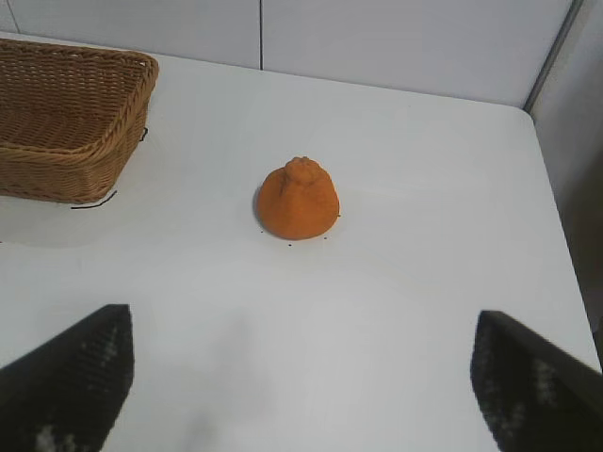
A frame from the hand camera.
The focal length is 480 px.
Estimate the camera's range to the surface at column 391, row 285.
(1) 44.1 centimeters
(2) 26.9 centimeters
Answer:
1
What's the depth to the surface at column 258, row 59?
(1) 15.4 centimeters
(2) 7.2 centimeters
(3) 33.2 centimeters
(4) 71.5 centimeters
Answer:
4
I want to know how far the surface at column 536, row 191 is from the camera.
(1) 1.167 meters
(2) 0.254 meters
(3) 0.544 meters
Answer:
3
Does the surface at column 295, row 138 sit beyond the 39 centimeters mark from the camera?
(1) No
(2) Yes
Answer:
2
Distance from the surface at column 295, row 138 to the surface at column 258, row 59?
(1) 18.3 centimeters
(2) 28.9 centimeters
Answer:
1
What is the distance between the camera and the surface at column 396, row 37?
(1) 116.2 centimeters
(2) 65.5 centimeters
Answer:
2
